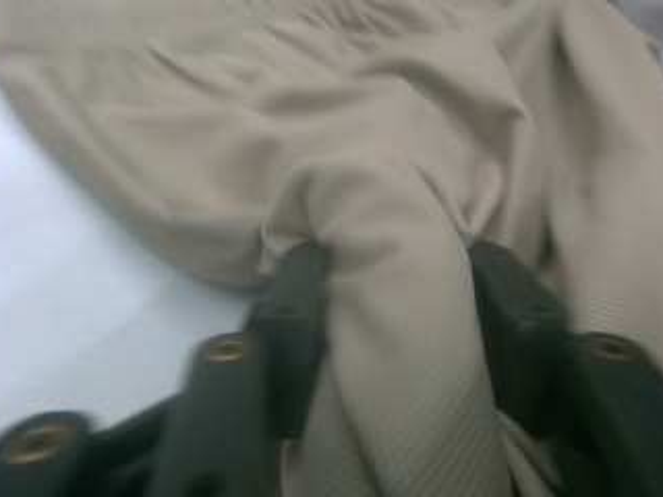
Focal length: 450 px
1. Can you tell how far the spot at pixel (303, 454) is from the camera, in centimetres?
7.6 centimetres
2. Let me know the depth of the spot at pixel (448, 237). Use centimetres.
9.1 centimetres
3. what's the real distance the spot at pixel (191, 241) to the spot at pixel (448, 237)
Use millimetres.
61 millimetres
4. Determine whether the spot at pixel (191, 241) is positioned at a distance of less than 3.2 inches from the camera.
no
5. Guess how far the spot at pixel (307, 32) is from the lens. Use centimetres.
17.8 centimetres
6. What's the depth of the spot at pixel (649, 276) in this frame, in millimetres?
97 millimetres
